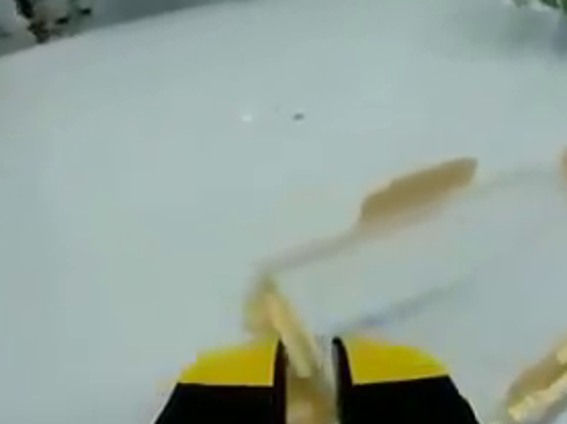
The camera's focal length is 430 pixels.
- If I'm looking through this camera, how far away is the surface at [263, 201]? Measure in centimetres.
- 34.8 centimetres
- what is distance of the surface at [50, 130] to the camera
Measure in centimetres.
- 48.5 centimetres
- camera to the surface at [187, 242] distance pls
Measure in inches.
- 12.5 inches
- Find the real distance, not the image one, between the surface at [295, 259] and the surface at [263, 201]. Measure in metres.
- 0.072 metres
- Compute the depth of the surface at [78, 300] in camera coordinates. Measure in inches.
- 10.9 inches
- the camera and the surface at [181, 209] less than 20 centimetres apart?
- no
